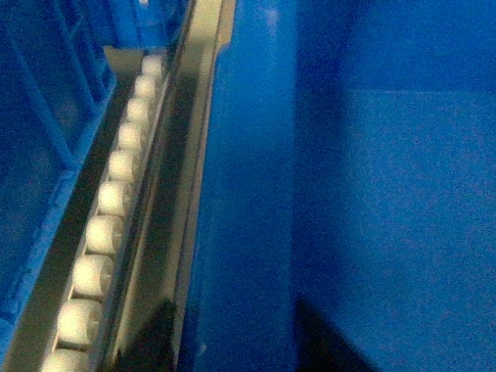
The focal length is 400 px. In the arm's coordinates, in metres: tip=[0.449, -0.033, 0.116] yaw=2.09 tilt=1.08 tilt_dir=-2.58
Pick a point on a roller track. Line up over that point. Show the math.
Roller track: at (98, 236)
Where the gripper would land: (235, 314)
Error right in the picture ≈ -0.106 m
Error up in the picture ≈ 0.124 m
Picture right, in the arm's axes = (cos(yaw), sin(yaw)) = (cos(2.09), sin(2.09)) = (-0.496, 0.868)
Picture up, in the arm's axes = (-sin(yaw), cos(yaw)) = (-0.868, -0.496)
Move = error right × picture right + error up × picture up = -0.106 × (-0.496, 0.868) + 0.124 × (-0.868, -0.496) = (-0.055, -0.154) m
Target = tip + move = (0.449, -0.033) + (-0.055, -0.154) = (0.394, -0.187) m
Length of the move = √((-0.055)² + (-0.154)²) = 0.164 m
Lined up before the move (within 0.02 m)? 0.164 ≥ 0.02, so no
